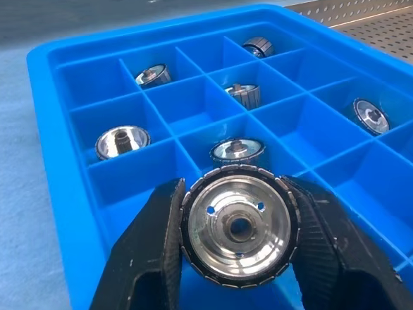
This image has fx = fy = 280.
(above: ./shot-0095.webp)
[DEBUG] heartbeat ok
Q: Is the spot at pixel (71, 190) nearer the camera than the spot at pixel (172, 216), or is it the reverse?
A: the spot at pixel (172, 216)
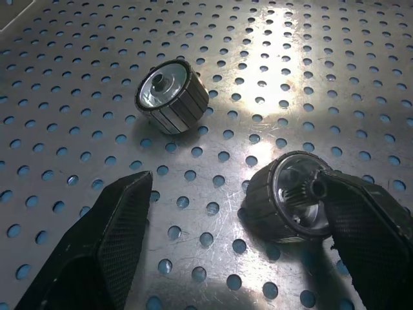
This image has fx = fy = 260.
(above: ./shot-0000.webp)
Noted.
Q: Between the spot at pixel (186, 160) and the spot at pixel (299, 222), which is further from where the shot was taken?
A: the spot at pixel (186, 160)
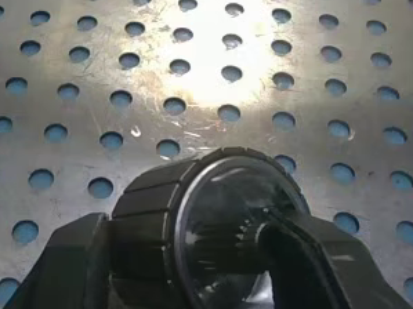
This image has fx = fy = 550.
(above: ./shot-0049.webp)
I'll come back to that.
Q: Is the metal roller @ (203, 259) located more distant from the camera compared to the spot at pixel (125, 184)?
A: no
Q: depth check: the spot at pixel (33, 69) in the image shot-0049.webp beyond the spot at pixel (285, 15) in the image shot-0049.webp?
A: no
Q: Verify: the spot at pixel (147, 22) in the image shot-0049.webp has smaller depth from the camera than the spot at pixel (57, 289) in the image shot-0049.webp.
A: no
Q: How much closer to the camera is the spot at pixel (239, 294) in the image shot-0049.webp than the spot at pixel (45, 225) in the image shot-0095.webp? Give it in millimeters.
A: 58 mm
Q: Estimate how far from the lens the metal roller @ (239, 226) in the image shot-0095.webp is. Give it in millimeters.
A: roughly 81 mm
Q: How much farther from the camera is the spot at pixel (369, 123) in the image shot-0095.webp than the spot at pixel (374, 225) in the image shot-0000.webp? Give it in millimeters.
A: 121 mm
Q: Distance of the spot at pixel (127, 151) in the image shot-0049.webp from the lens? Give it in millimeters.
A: roughly 139 mm
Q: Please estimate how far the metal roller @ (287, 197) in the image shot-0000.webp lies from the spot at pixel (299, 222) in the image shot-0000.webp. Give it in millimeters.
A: roughly 10 mm
